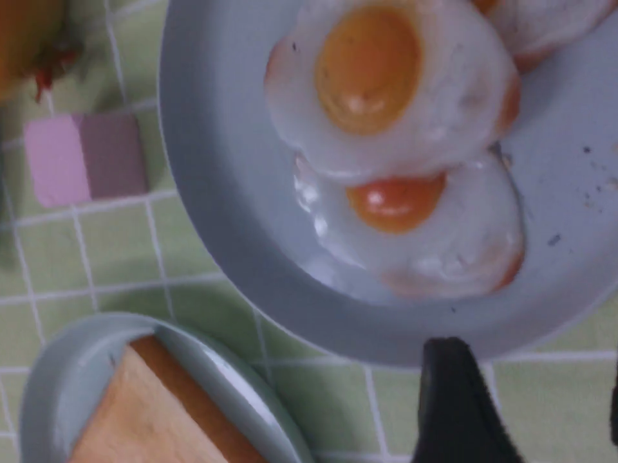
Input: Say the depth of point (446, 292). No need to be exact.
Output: Roughly 21 cm.
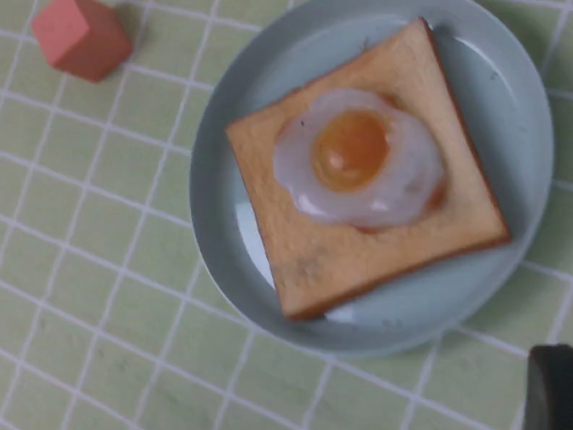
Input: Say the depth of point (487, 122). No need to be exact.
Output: Roughly 30 cm.
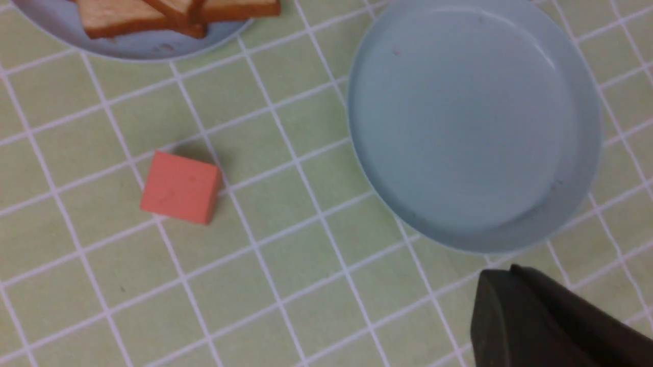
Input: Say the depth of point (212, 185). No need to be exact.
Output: Roughly 27 cm.
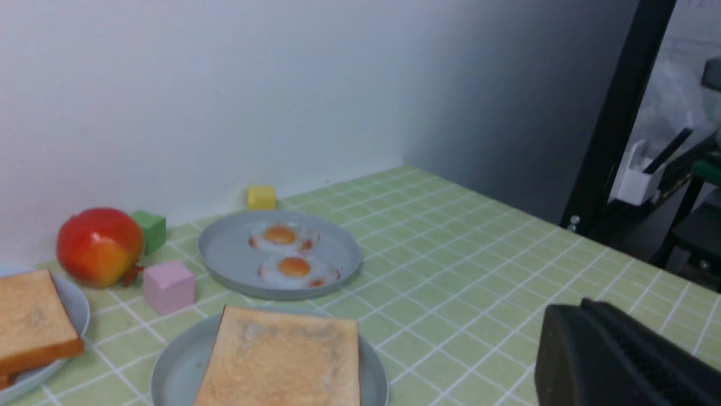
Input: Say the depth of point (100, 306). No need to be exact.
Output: Roughly 51 cm.
